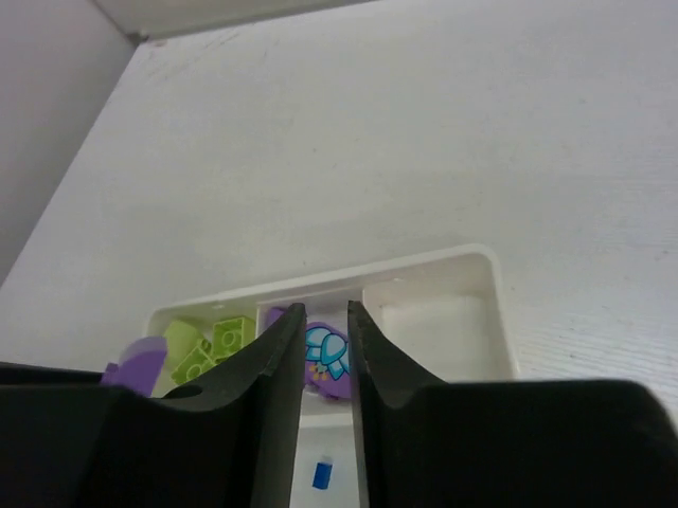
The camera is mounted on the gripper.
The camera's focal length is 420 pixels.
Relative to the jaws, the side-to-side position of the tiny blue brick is 0.7 centimeters to the left.
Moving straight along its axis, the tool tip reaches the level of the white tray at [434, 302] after 9.0 centimeters.
